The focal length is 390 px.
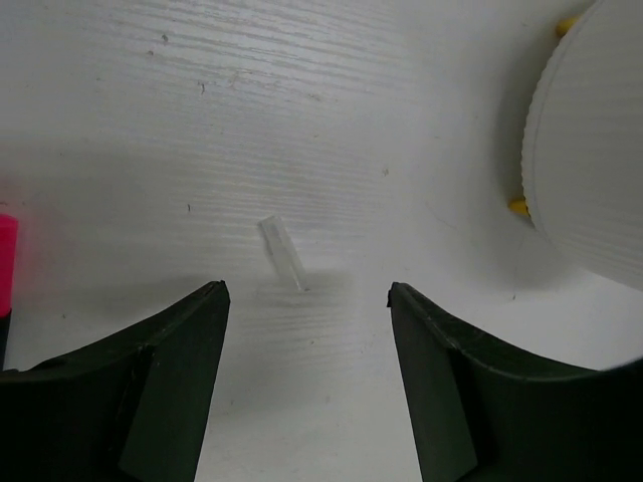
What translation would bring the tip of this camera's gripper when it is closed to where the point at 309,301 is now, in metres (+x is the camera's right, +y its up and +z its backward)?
(-0.001, -0.009, -0.033)

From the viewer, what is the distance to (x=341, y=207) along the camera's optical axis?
17.5cm

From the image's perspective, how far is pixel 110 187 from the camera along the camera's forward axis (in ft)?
0.451

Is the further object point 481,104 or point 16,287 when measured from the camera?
point 481,104

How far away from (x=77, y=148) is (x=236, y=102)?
0.056 m

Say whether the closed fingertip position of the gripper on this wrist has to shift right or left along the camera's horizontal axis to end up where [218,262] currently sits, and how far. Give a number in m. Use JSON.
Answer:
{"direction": "left", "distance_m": 0.037}

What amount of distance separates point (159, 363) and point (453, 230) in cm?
16.0

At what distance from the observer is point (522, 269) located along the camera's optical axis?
233mm

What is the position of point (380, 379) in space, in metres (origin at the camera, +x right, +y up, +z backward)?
(0.030, -0.072, -0.214)

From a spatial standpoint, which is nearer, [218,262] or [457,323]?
[457,323]

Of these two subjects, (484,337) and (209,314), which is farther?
(209,314)

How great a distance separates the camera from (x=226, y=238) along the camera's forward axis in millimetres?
159

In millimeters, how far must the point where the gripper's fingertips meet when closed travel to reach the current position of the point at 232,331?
46

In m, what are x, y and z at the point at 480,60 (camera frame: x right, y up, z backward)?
(0.072, 0.086, -0.180)

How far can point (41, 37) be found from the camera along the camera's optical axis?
11.9 cm

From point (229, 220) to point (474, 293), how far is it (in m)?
0.145

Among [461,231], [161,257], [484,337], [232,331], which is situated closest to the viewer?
[484,337]

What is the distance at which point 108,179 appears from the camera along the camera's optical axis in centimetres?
13.6

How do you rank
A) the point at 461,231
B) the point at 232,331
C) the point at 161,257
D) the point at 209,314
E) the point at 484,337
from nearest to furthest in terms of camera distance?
the point at 484,337, the point at 209,314, the point at 161,257, the point at 232,331, the point at 461,231

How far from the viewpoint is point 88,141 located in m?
0.131

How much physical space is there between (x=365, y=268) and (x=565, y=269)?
147 millimetres

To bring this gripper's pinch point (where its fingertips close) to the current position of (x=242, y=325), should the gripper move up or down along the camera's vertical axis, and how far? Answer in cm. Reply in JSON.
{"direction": "down", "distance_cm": 1.9}

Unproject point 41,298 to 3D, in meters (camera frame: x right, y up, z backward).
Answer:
(-0.101, -0.019, -0.139)

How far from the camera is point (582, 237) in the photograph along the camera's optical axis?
0.567 ft

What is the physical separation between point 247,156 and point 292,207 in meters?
0.028

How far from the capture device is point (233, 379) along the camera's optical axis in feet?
0.588

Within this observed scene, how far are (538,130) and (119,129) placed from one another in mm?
171
